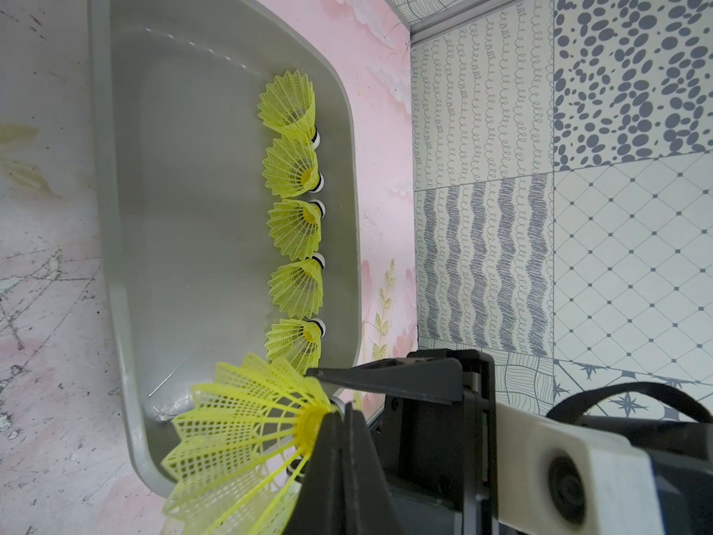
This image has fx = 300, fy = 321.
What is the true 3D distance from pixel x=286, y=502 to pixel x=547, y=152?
~70.3 cm
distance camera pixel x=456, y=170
~70.3 cm
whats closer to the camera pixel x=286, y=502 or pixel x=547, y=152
Pixel x=286, y=502
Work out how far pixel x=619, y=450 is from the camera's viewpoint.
~9.8 cm
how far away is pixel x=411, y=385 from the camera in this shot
~15.6 cm
